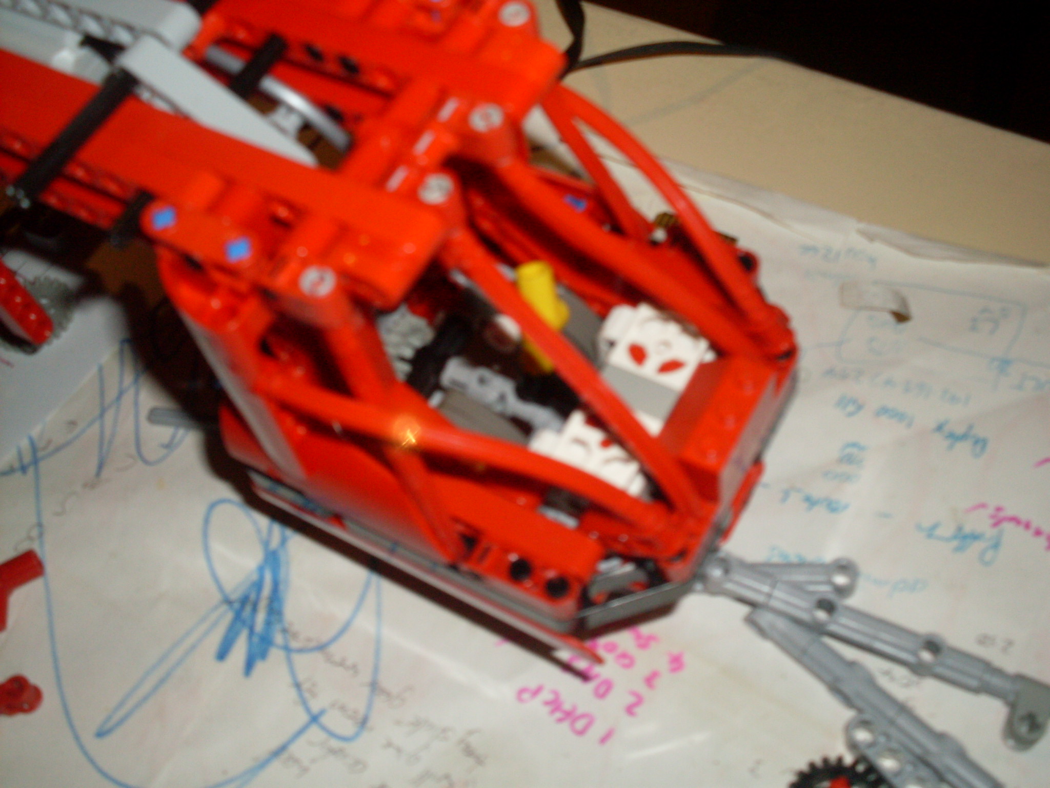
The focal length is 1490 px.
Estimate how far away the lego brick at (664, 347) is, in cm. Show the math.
Opposite edges: (611, 309), (711, 359)
True span ~ 2.3 cm
Span in the image = sqrt((711 - 611)**2 + (359 - 309)**2) = 112 px
Depth = focal length * true span / span in the image = 1490 * 2.3 / 112 = 30.6 cm
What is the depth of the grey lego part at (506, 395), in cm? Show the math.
Opposite edges: (443, 368), (563, 424)
True span ~ 2.7 cm
Span in the image = sqrt((563 - 443)**2 + (424 - 368)**2) = 132 px
Depth = focal length * true span / span in the image = 1490 * 2.7 / 132 = 30.5 cm
